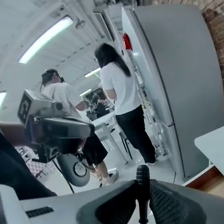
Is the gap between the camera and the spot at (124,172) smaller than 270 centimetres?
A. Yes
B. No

A

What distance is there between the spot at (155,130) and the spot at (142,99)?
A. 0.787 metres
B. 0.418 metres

B

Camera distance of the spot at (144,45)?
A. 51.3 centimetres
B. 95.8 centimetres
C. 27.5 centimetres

A

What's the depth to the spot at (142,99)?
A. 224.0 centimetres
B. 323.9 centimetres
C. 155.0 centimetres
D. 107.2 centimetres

D

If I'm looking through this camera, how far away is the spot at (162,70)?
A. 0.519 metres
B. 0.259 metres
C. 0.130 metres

A

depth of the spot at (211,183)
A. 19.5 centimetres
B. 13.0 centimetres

A

